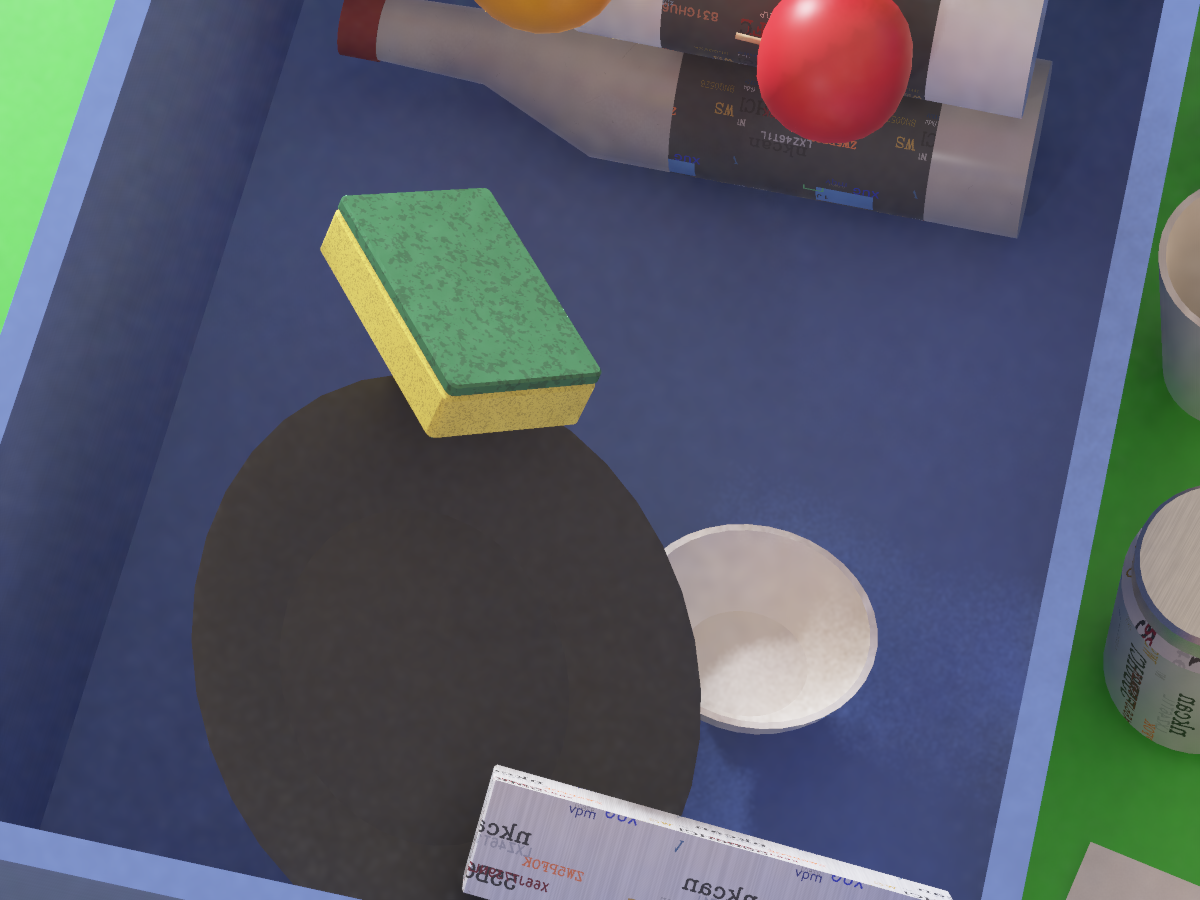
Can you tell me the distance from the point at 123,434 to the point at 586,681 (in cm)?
22.1

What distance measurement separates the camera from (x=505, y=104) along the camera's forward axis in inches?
67.43

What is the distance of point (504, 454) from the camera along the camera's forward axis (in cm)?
149.2

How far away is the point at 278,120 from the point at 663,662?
34.6 centimetres

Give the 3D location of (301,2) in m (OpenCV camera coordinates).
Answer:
(-0.132, -0.198, 1.735)

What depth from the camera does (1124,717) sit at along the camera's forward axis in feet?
5.158

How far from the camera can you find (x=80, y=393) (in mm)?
1494

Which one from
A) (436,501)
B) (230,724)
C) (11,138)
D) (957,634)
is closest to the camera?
(230,724)

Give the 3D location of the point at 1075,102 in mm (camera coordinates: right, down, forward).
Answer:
(207, -152, 1706)

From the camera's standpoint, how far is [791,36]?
1.513m

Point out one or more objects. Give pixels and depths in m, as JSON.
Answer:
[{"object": "plate", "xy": [431, 640], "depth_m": 1.467}, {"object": "bowl", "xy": [772, 627], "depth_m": 1.567}]

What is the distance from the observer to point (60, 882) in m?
1.335

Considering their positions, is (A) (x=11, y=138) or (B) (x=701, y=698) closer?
(B) (x=701, y=698)

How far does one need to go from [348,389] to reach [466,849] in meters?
0.176

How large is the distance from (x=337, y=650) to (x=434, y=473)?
8.3 centimetres

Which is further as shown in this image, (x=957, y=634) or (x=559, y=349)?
(x=957, y=634)

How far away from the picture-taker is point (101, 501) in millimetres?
1559

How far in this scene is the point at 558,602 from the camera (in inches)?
59.16
